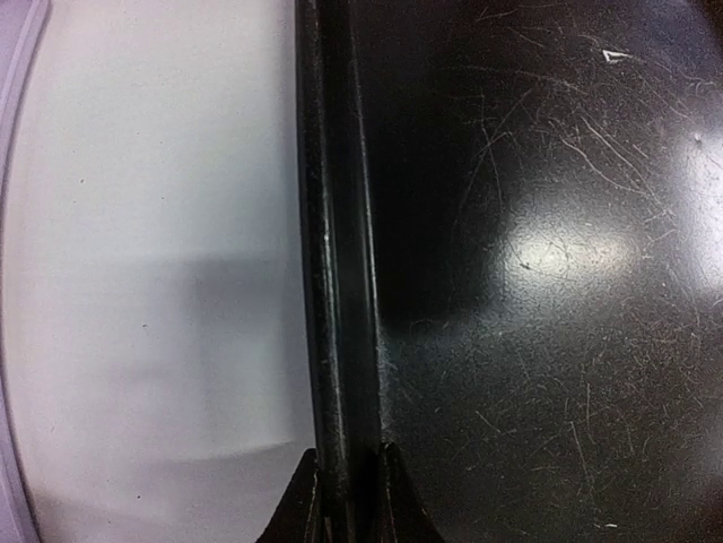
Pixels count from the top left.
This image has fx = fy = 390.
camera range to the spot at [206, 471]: 9.9 cm
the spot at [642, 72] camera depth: 9.9 cm
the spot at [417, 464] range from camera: 9.4 cm
